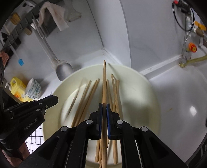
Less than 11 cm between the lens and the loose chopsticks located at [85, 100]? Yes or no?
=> No
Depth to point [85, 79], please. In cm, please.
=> 26.4
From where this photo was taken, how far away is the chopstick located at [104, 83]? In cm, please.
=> 15.9
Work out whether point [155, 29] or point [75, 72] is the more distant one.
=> point [75, 72]
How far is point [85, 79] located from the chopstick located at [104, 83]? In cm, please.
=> 12.3
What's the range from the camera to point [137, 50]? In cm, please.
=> 16.4
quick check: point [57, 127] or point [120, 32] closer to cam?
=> point [120, 32]
